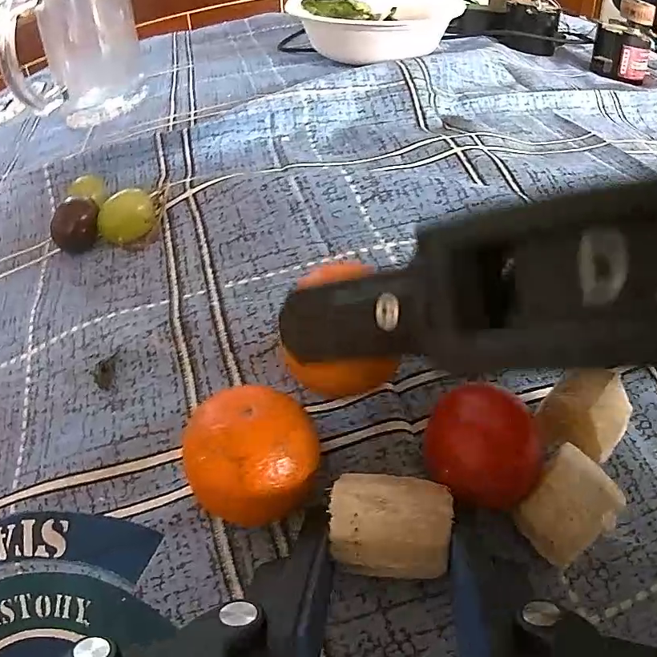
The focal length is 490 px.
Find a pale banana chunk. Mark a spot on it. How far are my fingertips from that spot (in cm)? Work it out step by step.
Where the fingertips would meet: pixel (387, 520), depth ≈ 13.1 cm
Pale banana chunk: pixel (391, 526), depth ≈ 10.8 cm
Forward = object depth - fingertip depth = 10.8 - 13.1 = -2.3 cm
Right of the fingertips ≈ 0.1 cm
Down from the fingertips ≈ -0.4 cm
Total distance = √(forward² + right² + down²) = √((-2.3)² + 0.1² + (-0.4)²) = 2.3 cm
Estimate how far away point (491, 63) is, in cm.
31.8
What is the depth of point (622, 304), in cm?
3.7
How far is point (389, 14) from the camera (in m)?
0.356
